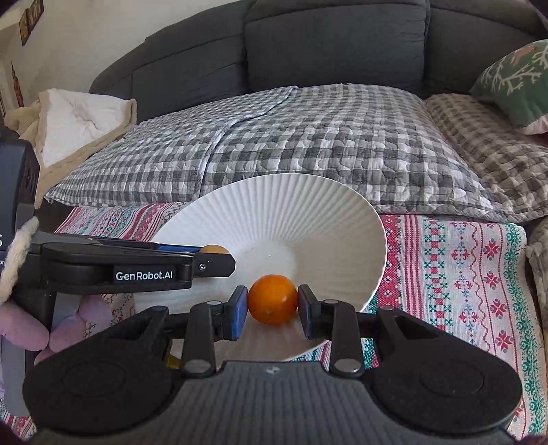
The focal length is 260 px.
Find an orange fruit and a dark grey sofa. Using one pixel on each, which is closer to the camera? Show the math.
Orange fruit: pixel (273, 300), depth ≈ 13.3 cm
Dark grey sofa: pixel (325, 45), depth ≈ 55.3 cm
Comparison: 13.3 < 55.3
Closer to the camera: orange fruit
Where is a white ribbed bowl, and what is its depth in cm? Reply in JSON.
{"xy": [291, 212], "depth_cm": 24.9}
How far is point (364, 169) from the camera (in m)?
0.247
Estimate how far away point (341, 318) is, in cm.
8.4
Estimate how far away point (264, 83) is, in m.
0.707
